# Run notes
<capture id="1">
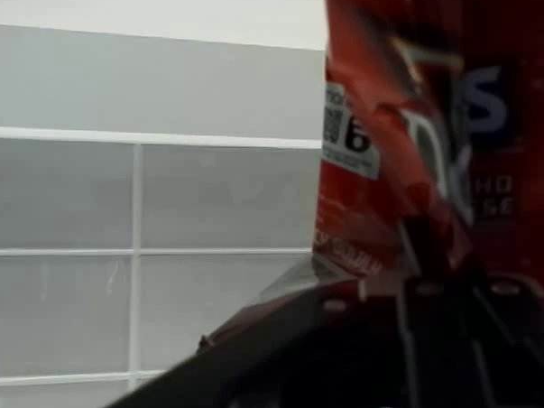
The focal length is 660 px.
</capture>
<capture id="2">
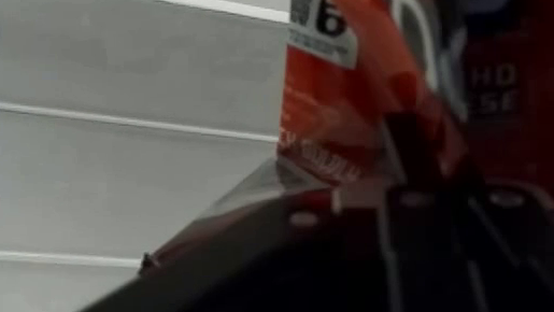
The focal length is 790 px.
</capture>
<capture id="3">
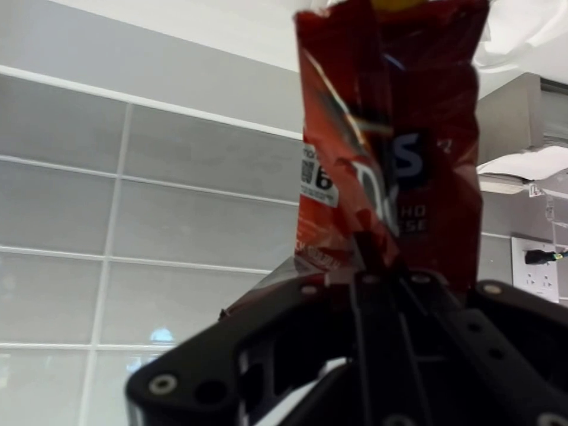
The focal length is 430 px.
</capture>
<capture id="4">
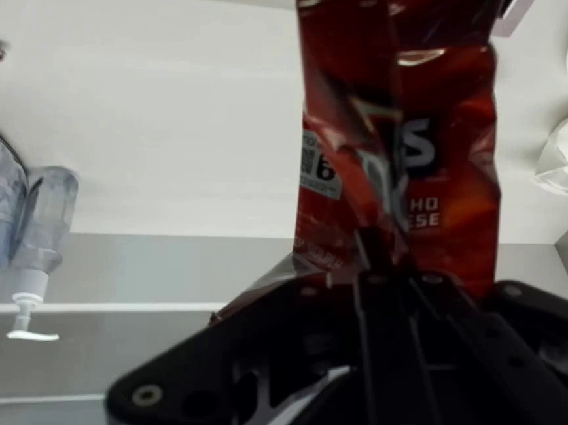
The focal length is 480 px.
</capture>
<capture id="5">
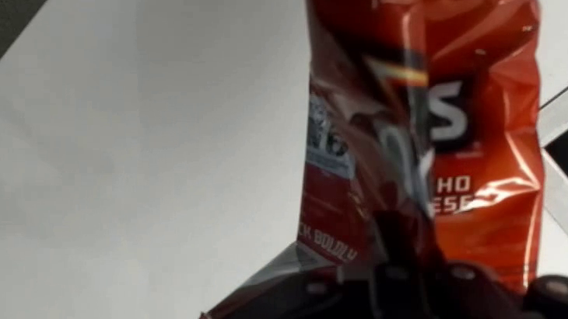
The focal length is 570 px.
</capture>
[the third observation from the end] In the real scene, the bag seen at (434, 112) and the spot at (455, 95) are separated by 0.009 meters, point to point.
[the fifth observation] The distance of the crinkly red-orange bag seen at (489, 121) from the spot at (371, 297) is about 0.056 meters.
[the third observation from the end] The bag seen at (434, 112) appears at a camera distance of 0.148 meters.
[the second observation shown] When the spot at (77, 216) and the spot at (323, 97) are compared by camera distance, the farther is the spot at (77, 216).
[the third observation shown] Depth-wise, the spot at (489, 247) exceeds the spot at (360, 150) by 0.631 meters.
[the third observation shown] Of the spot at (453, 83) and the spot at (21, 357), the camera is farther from the spot at (21, 357).
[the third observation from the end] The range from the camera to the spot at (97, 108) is 0.551 meters.
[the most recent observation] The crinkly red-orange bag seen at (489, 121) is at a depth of 0.142 meters.
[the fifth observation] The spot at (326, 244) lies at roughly 0.157 meters from the camera.
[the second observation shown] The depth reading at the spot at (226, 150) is 0.627 meters.
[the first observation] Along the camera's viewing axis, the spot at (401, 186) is 0.140 meters out.
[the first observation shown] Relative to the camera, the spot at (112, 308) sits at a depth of 0.564 meters.
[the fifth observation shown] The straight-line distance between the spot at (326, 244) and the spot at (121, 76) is 0.179 meters.
